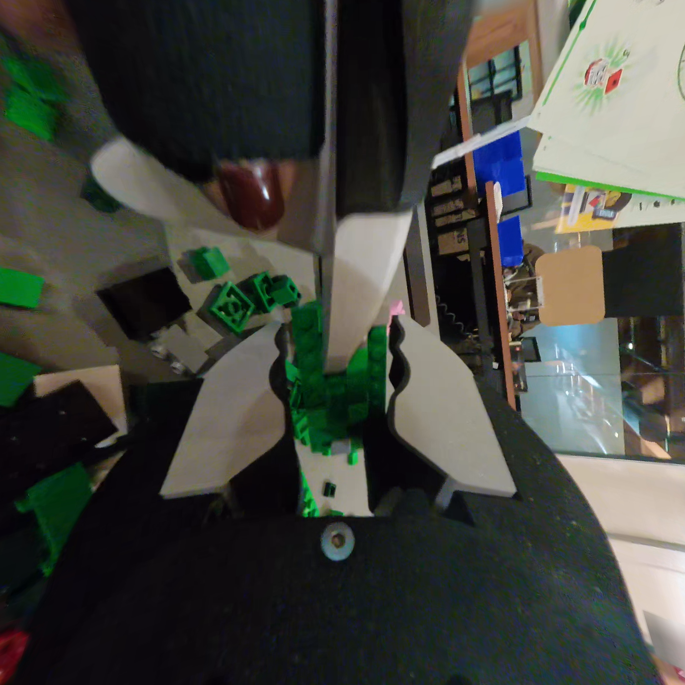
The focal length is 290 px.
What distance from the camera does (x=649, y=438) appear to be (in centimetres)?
299.3

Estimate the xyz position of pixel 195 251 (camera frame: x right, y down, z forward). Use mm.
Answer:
(-56, -35, 111)

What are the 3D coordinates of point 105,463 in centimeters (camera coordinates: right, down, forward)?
(-6.4, 3.2, 7.7)

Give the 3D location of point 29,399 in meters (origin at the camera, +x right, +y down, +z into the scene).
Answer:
(-0.071, 0.013, 0.065)

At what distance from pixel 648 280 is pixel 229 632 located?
164.2 cm

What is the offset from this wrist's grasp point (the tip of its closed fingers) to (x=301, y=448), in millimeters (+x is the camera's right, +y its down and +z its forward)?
(-21, 67, 12)

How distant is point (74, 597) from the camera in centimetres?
4.7

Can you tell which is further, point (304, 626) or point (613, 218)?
point (613, 218)

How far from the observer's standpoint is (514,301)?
58.44 inches

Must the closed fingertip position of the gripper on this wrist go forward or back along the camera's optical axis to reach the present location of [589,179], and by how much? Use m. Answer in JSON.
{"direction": "forward", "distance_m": 0.107}

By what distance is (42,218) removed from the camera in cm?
7.4

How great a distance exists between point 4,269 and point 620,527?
194.90 inches

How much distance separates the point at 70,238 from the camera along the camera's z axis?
0.257 feet

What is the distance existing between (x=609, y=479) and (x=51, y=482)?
15.060ft

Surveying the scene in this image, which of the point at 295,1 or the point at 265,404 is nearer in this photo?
the point at 295,1

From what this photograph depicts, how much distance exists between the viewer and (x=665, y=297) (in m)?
1.090

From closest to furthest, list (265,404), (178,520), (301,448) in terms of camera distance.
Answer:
(178,520)
(265,404)
(301,448)

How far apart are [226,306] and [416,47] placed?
0.333 feet

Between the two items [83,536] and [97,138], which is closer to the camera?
[83,536]

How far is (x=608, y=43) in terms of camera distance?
209 millimetres

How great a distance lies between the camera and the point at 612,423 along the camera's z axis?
10.206ft

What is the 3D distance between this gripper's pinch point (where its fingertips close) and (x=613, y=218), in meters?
0.312

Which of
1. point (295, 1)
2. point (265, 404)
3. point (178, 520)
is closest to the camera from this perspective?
point (295, 1)

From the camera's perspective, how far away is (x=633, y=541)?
314.5cm

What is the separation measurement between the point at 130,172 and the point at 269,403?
6.0 centimetres

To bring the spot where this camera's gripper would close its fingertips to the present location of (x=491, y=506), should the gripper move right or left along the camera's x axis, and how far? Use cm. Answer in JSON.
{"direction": "right", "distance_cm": 3.2}

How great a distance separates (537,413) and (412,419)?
162.66 inches
